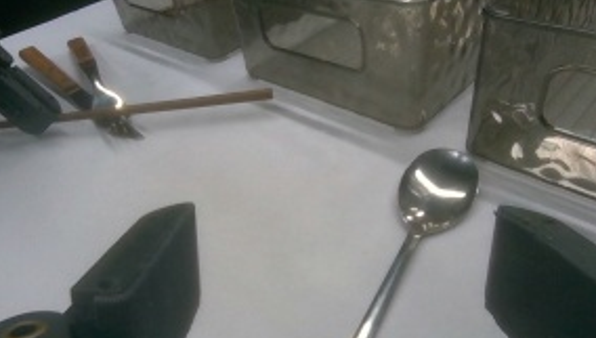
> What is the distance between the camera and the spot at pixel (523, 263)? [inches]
I'd say 3.4 in.
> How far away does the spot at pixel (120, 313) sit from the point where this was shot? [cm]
Looks like 6.2 cm.
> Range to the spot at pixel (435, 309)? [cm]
Its depth is about 17.8 cm.
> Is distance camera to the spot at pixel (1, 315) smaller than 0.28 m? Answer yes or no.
yes
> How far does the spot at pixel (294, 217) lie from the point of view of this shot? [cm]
I'd say 23.0 cm.
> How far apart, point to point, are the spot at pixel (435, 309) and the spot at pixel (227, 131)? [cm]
About 17.6 cm apart.
